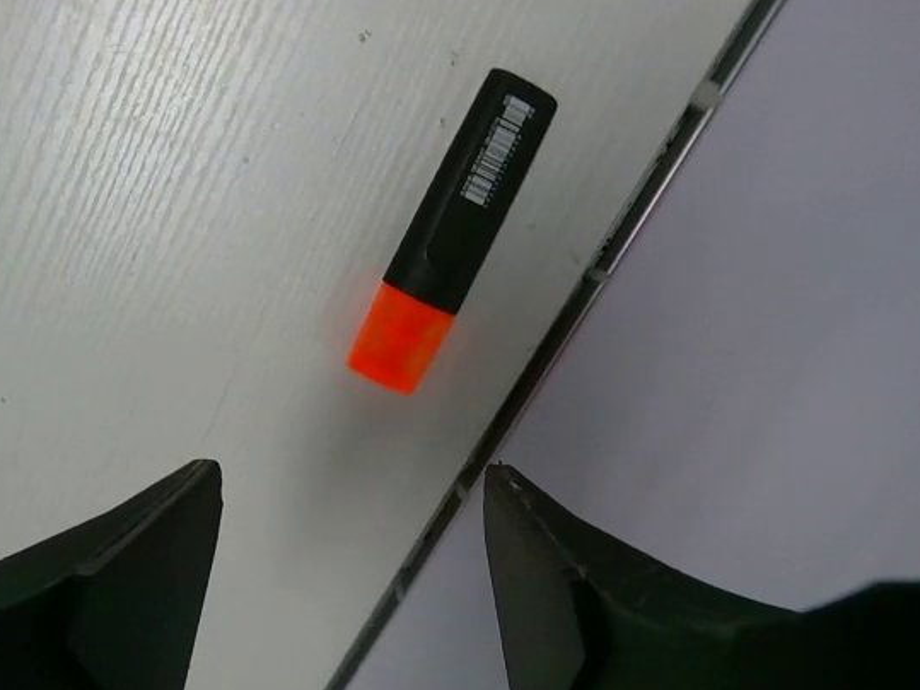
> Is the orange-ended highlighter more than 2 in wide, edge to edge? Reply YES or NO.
NO
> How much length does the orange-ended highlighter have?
4.1 in
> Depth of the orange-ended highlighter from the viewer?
8.3 in
